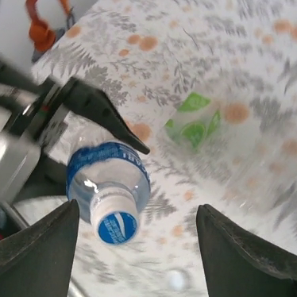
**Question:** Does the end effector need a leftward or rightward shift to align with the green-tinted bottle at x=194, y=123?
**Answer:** Right

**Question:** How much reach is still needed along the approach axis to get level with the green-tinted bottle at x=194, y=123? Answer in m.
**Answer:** 0.278 metres

